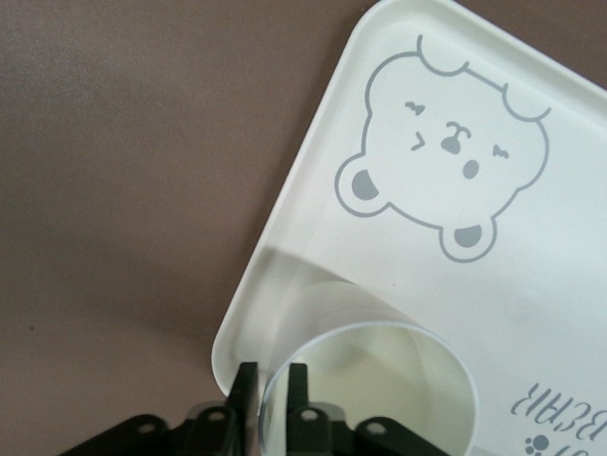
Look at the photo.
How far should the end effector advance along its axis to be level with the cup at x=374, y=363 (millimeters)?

48 millimeters

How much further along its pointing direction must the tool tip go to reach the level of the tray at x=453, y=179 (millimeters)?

48 millimeters

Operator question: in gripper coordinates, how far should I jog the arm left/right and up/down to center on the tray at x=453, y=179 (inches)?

3.6 inches to the right / 3.7 inches up

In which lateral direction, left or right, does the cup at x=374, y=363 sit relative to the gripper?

Right

